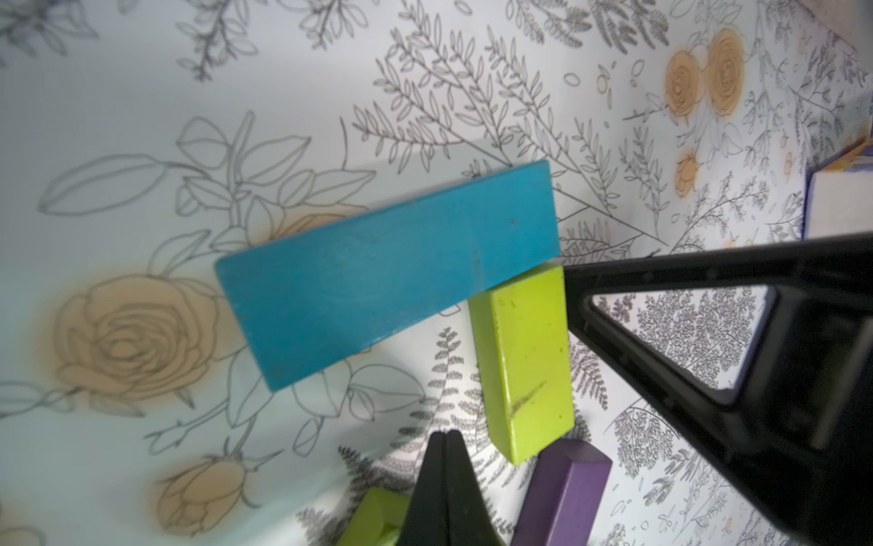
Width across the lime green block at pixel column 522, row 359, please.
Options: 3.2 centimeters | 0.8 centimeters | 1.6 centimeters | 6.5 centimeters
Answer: 3.2 centimeters
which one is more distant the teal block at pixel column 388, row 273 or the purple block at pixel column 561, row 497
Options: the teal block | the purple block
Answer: the purple block
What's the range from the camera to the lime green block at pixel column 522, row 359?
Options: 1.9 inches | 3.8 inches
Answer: 3.8 inches
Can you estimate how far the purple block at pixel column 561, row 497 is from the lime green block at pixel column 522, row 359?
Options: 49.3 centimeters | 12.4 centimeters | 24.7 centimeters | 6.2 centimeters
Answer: 6.2 centimeters
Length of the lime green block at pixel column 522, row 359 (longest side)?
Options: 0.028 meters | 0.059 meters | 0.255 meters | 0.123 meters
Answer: 0.059 meters
